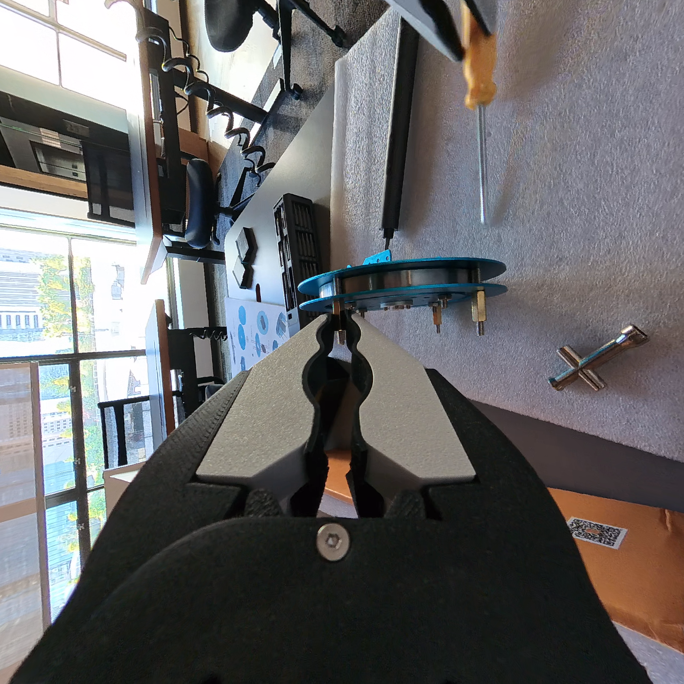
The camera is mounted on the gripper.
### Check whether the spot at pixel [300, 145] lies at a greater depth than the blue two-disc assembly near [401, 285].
yes

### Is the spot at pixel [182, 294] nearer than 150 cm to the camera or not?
no

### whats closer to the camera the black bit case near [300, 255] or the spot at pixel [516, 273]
spot at pixel [516, 273]

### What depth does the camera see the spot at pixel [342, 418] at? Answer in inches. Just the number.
13.1

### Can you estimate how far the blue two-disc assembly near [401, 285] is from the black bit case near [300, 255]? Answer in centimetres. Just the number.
23.4

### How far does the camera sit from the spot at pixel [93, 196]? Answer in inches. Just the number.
72.3

